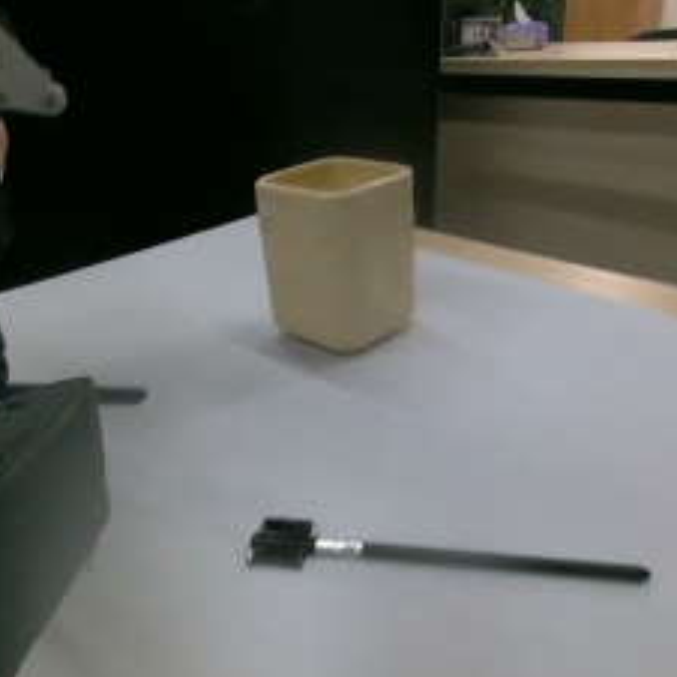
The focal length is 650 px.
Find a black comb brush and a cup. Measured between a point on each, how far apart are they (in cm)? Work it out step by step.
Black comb brush: pixel (286, 543), depth ≈ 27.9 cm
Cup: pixel (337, 199), depth ≈ 37.7 cm
Offset across the image ≈ 17.2 cm
Depth offset = 37.7 - 27.9 = 9.8 cm
Straight-line distance = √(offset across the image² + depth offset²) = √(17.2² + 9.8²) = 19.8 cm
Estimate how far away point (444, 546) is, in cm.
27.6
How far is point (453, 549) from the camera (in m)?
0.274
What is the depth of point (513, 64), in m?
1.359
